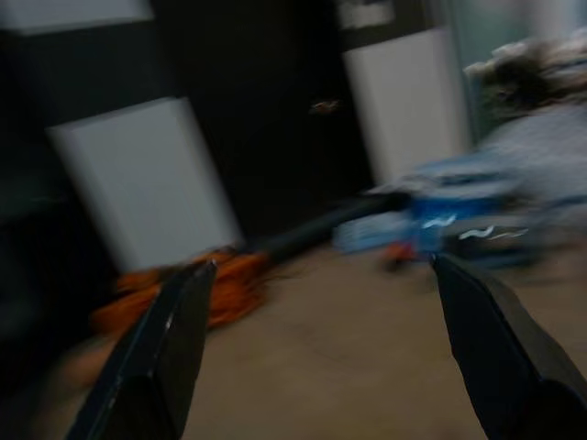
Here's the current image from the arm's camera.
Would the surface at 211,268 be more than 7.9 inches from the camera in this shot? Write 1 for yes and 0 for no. 0
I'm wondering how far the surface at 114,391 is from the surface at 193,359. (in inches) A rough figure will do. ~1 inch
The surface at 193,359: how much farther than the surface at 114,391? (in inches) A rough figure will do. Close to 1 inch.
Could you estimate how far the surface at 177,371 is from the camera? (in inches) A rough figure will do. Close to 3 inches.
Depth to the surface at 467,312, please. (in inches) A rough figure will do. I'd say 4 inches.
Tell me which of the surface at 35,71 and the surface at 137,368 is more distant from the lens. The surface at 35,71 is further away.
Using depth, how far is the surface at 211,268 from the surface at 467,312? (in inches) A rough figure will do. Close to 3 inches.
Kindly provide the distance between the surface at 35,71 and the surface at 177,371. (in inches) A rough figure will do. 41 inches or so.
